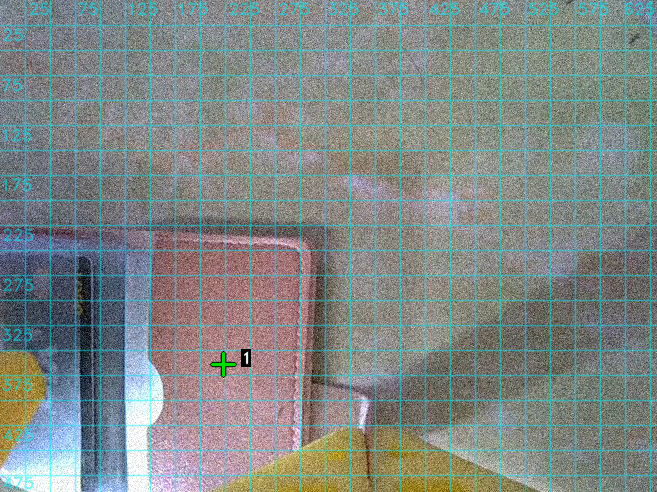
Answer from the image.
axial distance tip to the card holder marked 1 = 45 millimetres
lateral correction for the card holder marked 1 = left: 42 millimetres
